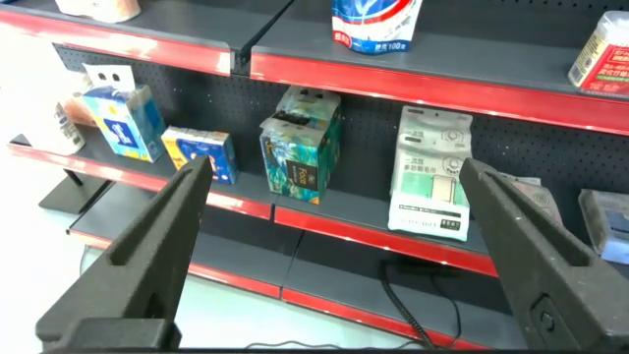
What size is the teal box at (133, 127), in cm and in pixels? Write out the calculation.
Actual size ≈ 19.6 cm
Edges: (113, 87), (150, 161)
Size in the image = √((150 − 113)² + (161 − 87)²) = 83 px
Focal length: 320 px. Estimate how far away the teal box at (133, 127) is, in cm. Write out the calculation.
Distance = focal length × actual size ÷ size in the image = 320 × 19.6 ÷ 83 = 75.6 cm
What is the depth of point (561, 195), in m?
0.81
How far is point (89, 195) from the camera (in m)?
1.36
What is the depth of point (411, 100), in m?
0.47
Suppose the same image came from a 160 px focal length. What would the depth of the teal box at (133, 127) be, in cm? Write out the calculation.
Distance = focal length × actual size ÷ size in the image = 160 × 19.6 ÷ 83 = 37.8 cm
